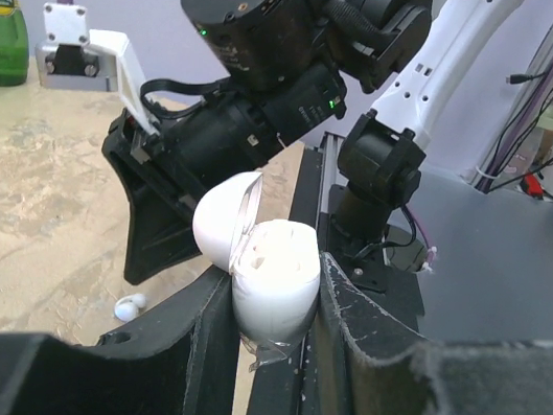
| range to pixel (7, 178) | 44.6 cm |
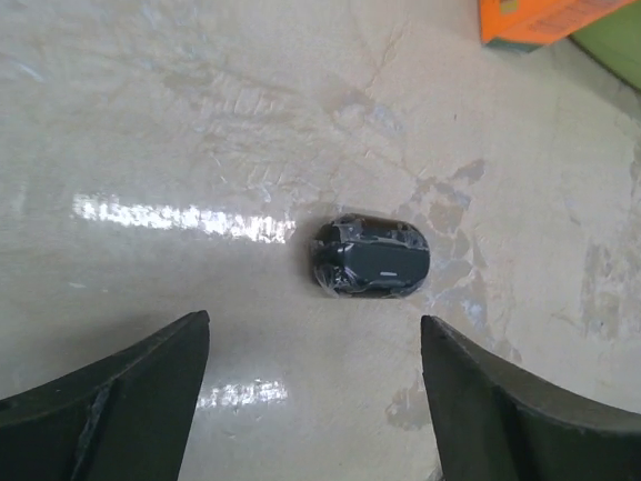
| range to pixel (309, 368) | 20.8 cm |
